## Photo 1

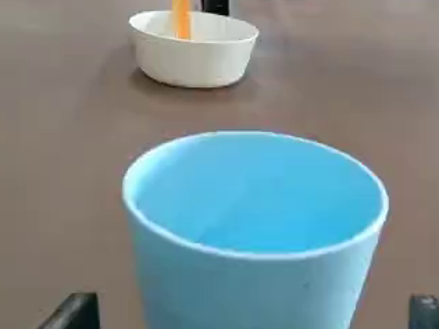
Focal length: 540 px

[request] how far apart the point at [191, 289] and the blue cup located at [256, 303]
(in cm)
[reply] ~1.7 centimetres
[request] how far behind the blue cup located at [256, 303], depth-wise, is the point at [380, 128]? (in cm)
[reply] ~30.1 centimetres
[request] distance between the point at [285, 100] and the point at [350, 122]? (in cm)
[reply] ~6.6 centimetres
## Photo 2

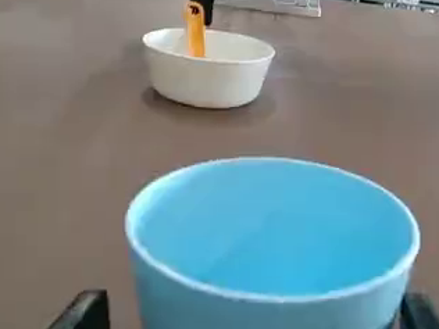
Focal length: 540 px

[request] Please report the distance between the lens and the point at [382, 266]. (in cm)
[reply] ~15.3 centimetres
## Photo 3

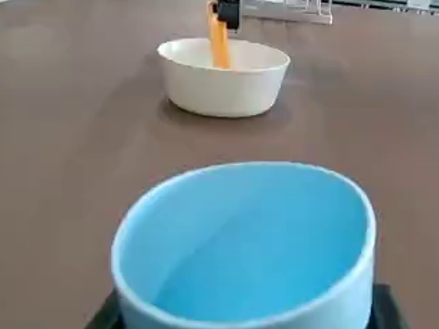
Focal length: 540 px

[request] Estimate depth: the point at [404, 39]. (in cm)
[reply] ~90.2 centimetres
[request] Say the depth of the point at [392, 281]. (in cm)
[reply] ~26.3 centimetres
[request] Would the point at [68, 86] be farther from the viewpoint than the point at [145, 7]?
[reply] no
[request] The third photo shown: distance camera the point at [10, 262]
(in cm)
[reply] ~26.6 centimetres
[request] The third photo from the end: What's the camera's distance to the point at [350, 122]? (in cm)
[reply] ~44.1 centimetres
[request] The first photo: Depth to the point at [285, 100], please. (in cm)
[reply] ~47.7 centimetres
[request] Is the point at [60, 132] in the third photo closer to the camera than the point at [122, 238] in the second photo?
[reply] no
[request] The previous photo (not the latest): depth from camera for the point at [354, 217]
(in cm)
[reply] ~16.6 centimetres
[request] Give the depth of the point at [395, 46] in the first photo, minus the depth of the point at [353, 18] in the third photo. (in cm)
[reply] -38.1 centimetres
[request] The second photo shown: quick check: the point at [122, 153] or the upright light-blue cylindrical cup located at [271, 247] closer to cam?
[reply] the upright light-blue cylindrical cup located at [271, 247]
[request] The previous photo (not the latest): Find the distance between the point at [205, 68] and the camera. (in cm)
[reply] ~43.9 centimetres
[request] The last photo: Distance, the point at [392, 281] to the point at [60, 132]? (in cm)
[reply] ~26.6 centimetres
